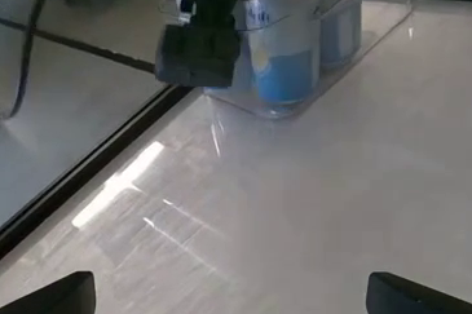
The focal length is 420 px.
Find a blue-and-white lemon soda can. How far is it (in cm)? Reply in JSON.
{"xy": [283, 4], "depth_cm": 34.4}
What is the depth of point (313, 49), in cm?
38.7
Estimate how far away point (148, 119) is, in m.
0.49
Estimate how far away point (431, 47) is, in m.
0.42
